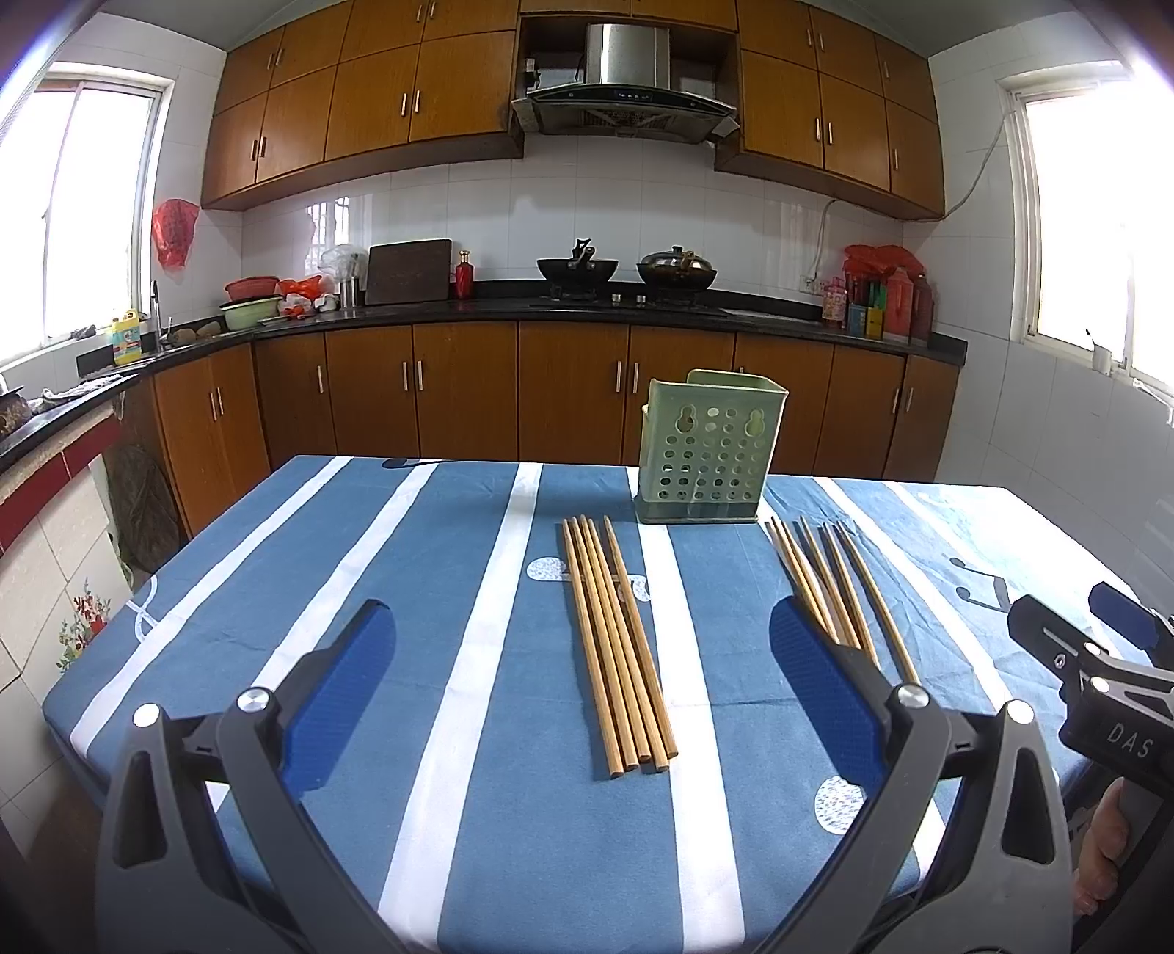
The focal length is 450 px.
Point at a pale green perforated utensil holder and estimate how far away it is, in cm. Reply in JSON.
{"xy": [711, 428], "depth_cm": 41.2}
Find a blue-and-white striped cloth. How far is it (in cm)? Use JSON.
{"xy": [470, 809], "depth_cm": 17.6}
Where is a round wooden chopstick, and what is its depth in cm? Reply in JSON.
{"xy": [569, 544], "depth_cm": 40.3}
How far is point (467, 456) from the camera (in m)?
1.677
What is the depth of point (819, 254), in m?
1.858
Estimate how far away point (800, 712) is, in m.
0.235
